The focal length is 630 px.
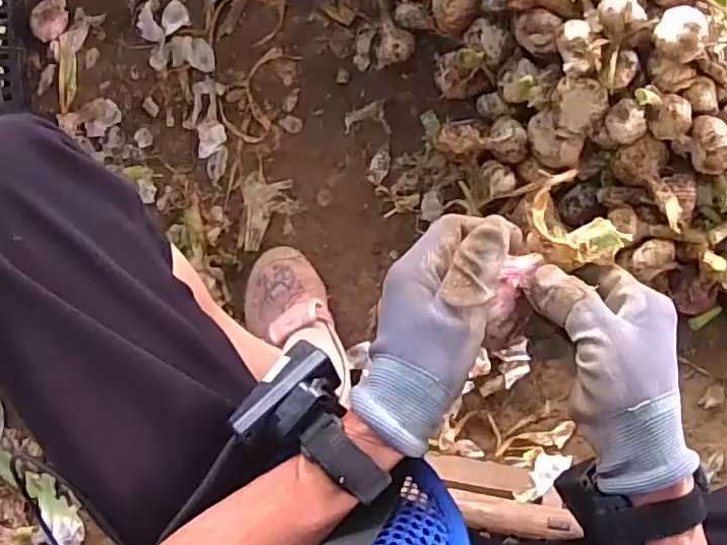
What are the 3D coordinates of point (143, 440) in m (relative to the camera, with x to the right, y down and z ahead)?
(-0.124, 0.091, 0.326)

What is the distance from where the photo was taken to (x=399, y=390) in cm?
32.2

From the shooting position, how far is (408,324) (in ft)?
1.068

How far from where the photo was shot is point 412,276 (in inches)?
13.45

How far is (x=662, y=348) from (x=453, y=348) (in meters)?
0.111

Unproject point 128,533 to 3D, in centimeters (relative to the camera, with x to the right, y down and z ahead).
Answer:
(-14.7, 15.2, 33.7)

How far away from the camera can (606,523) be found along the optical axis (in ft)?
1.021

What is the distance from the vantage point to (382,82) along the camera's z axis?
2.278 feet

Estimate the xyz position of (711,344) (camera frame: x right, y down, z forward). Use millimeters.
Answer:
(378, 80, 612)

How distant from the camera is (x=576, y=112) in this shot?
21.64 inches

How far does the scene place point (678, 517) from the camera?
285 mm

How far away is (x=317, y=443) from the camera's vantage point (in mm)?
322

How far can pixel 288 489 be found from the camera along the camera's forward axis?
0.316 m
